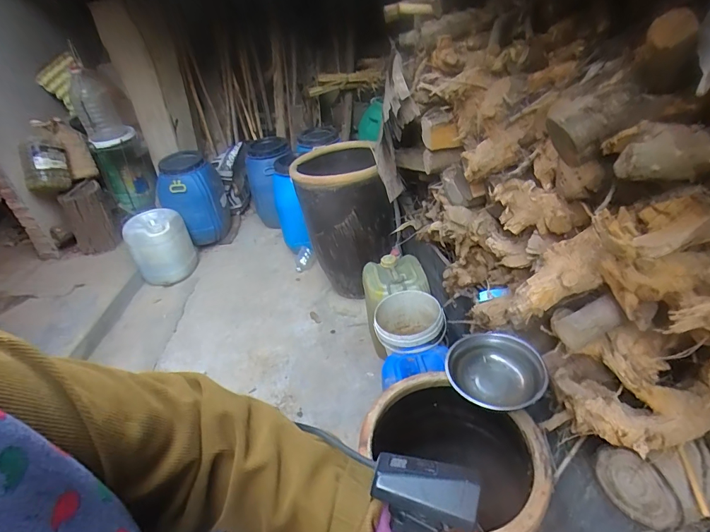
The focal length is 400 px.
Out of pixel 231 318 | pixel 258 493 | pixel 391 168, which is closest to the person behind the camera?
pixel 258 493

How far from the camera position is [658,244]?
20.19 inches

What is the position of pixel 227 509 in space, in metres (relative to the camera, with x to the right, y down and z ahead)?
(-0.088, 0.169, 0.278)

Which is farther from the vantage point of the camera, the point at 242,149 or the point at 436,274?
the point at 242,149

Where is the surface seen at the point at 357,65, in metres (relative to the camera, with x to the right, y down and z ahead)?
(0.018, -1.291, 2.573)

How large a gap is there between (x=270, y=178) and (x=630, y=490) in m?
2.13

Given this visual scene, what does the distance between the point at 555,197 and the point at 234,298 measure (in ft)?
5.97

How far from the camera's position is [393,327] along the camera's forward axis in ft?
4.95

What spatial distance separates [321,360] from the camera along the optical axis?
5.938 ft

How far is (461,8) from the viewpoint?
48.57 inches

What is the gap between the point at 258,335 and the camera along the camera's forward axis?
2.02m

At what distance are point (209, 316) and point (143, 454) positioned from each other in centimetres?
202.1

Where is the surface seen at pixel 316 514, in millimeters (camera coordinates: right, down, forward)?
(-26, 169, 272)

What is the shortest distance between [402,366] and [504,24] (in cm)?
101.9

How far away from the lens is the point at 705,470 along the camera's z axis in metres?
0.64

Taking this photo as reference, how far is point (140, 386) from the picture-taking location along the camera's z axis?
0.890ft

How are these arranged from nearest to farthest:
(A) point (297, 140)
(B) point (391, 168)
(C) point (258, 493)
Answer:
(C) point (258, 493) < (B) point (391, 168) < (A) point (297, 140)

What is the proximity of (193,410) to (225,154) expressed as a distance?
2.72 meters

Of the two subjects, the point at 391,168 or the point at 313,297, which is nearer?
the point at 391,168

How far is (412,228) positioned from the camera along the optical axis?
1431 millimetres

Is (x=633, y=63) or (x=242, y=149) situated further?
(x=242, y=149)

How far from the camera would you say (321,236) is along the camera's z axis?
184.6 centimetres

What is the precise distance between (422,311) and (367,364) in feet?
1.41
